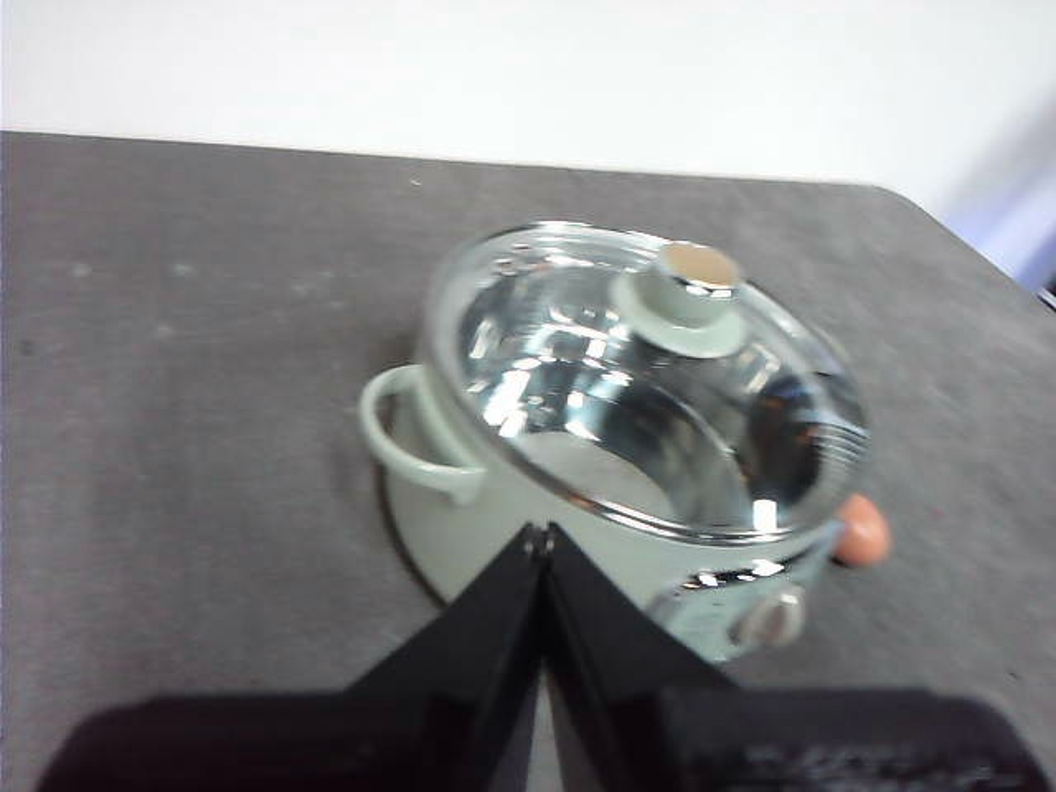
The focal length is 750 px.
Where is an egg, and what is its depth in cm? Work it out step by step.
Position in the image: (863, 545)
Edges: (860, 565), (868, 499)
Size in pixels = sqrt((868 - 860)^2 + (565 - 499)^2) = 66 px
Real size: about 4.4 cm
Depth = focal length * real size / size in pixels = 750 * 4.4 / 66 = 50.0 cm
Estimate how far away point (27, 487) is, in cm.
39.0
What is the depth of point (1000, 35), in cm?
100.5
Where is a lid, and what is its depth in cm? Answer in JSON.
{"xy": [588, 380], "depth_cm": 49.1}
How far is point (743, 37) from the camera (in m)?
0.851
